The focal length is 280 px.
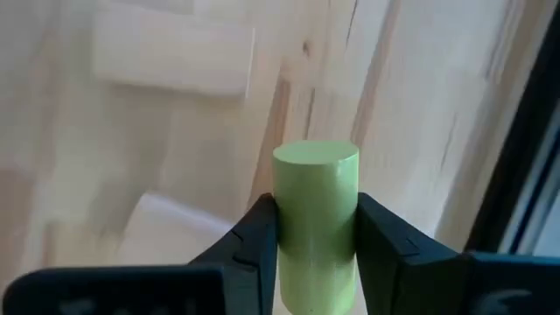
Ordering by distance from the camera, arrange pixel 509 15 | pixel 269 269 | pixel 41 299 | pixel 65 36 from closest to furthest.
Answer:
pixel 41 299 < pixel 269 269 < pixel 65 36 < pixel 509 15

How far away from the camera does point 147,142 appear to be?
0.436 feet

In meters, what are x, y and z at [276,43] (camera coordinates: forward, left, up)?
(0.134, 0.004, 0.054)

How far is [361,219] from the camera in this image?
87mm

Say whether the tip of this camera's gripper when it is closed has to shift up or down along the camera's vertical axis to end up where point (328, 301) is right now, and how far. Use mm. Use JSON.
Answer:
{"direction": "down", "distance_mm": 28}

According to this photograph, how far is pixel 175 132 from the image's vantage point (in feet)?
0.440

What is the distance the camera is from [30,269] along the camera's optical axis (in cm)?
13.5

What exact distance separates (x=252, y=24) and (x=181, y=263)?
116 mm

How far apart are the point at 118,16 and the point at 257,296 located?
0.364 ft

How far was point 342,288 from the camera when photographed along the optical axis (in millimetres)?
92

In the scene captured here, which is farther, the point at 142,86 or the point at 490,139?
the point at 490,139

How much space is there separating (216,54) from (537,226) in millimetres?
208

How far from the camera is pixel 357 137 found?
0.152 m

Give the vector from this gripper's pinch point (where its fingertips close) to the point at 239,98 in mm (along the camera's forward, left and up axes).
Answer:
(27, 33, 47)

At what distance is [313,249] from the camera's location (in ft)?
0.285

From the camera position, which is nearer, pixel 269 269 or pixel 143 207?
pixel 269 269

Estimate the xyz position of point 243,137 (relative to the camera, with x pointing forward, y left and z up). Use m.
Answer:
(0.141, 0.021, 0.010)

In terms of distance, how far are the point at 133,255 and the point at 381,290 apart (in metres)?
0.112

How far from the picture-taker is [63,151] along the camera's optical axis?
0.127m

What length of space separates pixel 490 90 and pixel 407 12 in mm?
68

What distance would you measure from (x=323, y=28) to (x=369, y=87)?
38mm

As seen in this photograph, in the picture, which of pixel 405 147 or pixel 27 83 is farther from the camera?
pixel 405 147

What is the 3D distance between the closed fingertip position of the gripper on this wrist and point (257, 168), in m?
0.046

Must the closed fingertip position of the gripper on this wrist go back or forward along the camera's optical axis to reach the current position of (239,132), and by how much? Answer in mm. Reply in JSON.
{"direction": "forward", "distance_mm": 31}

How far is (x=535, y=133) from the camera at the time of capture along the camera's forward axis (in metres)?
0.155

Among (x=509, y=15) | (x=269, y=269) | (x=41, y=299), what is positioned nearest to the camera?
(x=41, y=299)

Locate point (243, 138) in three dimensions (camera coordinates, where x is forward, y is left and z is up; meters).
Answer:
(0.141, 0.021, 0.009)
